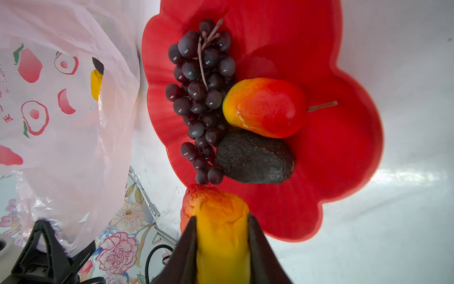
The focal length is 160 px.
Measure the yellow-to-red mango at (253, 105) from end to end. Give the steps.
Actual size ≈ 7.1 cm
Edge pixels: (223, 102), (306, 112)
Size in pixels = √((306 − 223)² + (112 − 102)²) = 84 px
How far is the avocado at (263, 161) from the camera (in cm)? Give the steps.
Actual size ≈ 7.9 cm
Edge pixels: (216, 149), (294, 169)
Size in pixels = √((294 − 216)² + (169 − 149)²) = 81 px
Depth = focal length × actual size ÷ size in pixels = 160 × 7.9 ÷ 81 = 15.6 cm
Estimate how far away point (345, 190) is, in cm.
9.9
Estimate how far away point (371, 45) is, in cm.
10.6
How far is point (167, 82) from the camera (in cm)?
22.2
